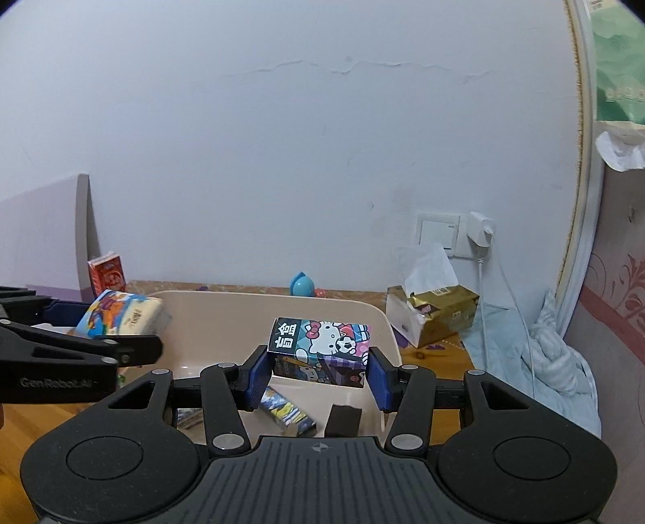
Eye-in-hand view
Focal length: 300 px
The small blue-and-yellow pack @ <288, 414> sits 0.29 metres from the camera.
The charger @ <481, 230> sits 0.49 metres from the camera.
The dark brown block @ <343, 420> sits 0.27 metres from the camera.
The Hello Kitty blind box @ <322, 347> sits 0.13 metres from the camera.
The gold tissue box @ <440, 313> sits 0.42 metres from the camera.
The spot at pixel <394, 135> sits 0.51 metres from the camera.
